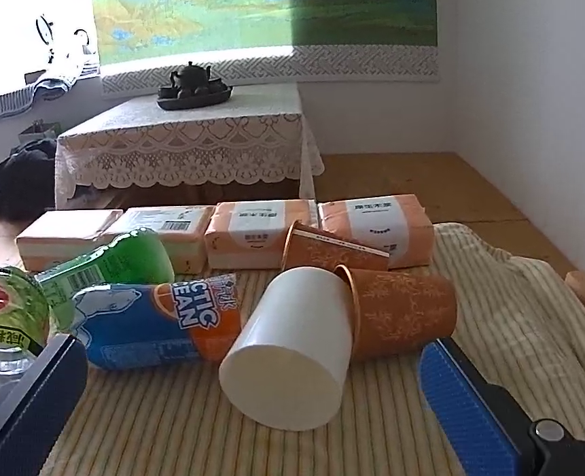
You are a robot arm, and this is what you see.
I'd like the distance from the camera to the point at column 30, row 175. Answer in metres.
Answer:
1.243
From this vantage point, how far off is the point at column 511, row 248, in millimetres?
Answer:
1065
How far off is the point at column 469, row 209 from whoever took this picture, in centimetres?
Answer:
127.9
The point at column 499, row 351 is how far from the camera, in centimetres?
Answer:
29.6
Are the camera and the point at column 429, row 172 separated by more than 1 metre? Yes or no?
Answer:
Yes
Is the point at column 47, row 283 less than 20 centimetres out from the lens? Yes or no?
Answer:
No
